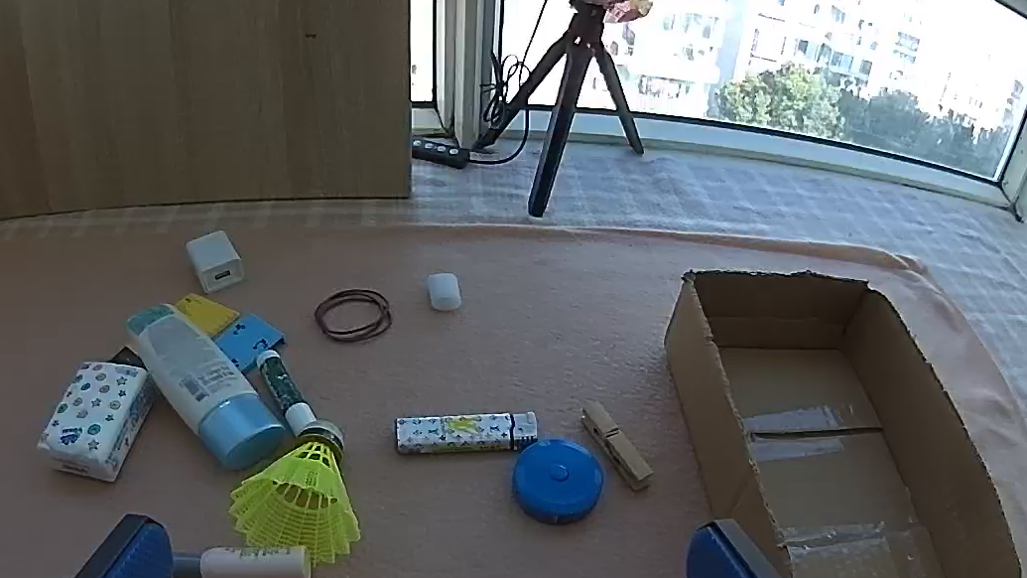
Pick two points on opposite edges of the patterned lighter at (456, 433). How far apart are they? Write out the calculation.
Real span: about 8.2 cm
Opposite edges: (395, 436), (537, 430)
Span in the image = sqrt((537 - 395)^2 + (436 - 430)^2) = 142 px
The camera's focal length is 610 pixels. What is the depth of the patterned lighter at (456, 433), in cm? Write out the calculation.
Distance from the camera = focal length * real span / span in the image = 610 * 8.2 / 142 = 35.2 cm
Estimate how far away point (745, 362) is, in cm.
39.0
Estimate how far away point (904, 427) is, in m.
0.320
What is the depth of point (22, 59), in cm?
46.0
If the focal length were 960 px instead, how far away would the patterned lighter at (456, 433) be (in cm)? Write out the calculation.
Distance from the camera = focal length * real span / span in the image = 960 * 8.2 / 142 = 55.4 cm
